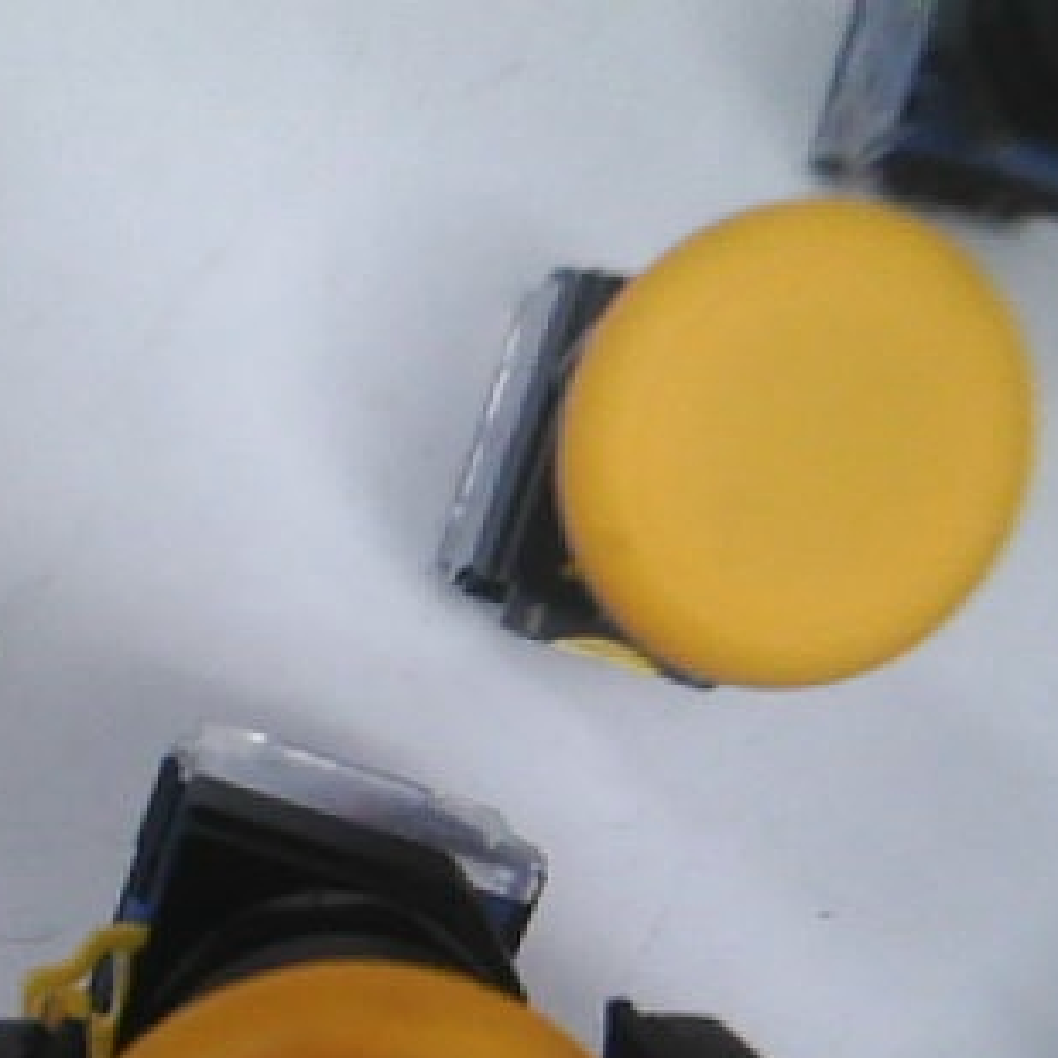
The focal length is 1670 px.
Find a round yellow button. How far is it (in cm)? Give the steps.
Location: (796, 443)
Edge pixels: (796, 203), (796, 683)
Size in the image = 683 - 203 = 480 px
Real size ~ 3.8 cm
Depth = focal length * real size / size in the image = 1670 * 3.8 / 480 = 13.2 cm
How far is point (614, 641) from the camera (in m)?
0.17
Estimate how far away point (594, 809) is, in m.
0.21
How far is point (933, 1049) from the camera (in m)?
0.22
